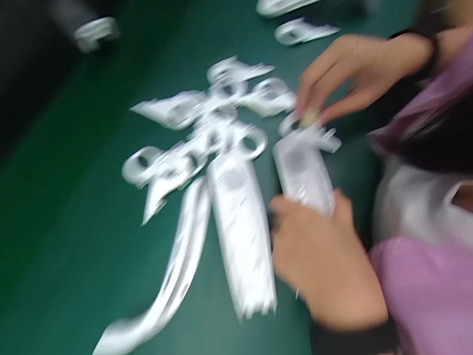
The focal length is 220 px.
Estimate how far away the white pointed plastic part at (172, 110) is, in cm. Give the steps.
Endpoints: (130, 110), (204, 92)
Physical size ~ 11.5 cm
Size in pixels = sqrt((204 - 130)**2 + (110 - 92)**2) = 76 px
Depth = focal length * physical size / size in pixels = 220 * 11.5 / 76 = 33.3 cm
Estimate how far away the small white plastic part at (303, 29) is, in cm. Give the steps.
Endpoints: (279, 42), (337, 27)
Physical size ~ 10.5 cm
Size in pixels = sqrt((337 - 279)**2 + (42 - 27)**2) = 60 px
Depth = focal length * physical size / size in pixels = 220 * 10.5 / 60 = 38.5 cm
